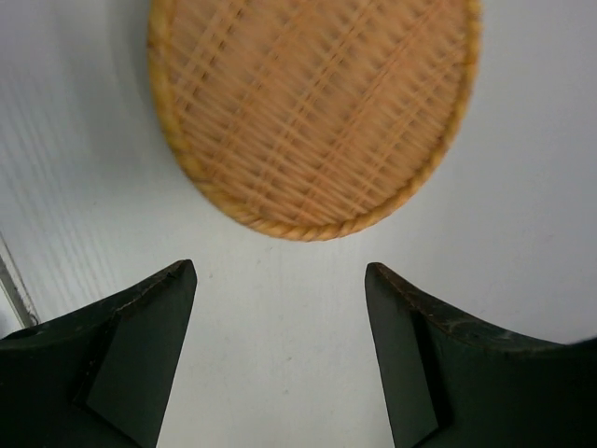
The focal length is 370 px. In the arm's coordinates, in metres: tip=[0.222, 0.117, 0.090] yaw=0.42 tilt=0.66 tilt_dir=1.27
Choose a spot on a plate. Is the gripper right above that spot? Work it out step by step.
Plate: pixel (312, 102)
Spot straight below the gripper: (235, 223)
Offset right in the picture: about 0.051 m
Offset up in the picture: about 0.057 m
Picture right, in the arm's axes = (cos(yaw), sin(yaw)) = (cos(0.42), sin(0.42)) = (0.913, 0.408)
Picture up, in the arm's axes = (-sin(yaw), cos(yaw)) = (-0.408, 0.913)
Move = offset right * picture right + offset up * picture up = 0.051 * (0.913, 0.408) + 0.057 * (-0.408, 0.913) = (0.023, 0.073) m
New position = tip + move = (0.222, 0.117) + (0.023, 0.073) = (0.245, 0.190) m
Length of the move = sqrt(0.023^2 + 0.073^2) = 0.077 m
Lined up (within 0.02 m)? 0.077 >= 0.02, so no
